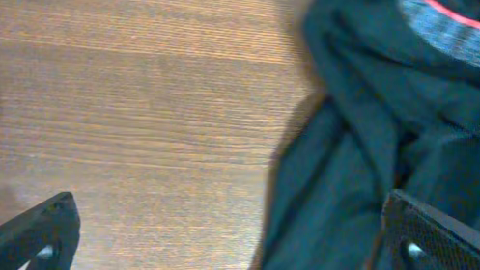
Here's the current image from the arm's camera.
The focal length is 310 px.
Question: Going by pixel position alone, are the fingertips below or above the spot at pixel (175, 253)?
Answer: above

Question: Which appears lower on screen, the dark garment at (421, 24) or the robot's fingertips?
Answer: the robot's fingertips

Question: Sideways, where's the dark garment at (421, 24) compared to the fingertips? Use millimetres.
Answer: 176 right

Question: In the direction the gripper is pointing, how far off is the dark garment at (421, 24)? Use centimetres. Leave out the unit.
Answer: 21.9

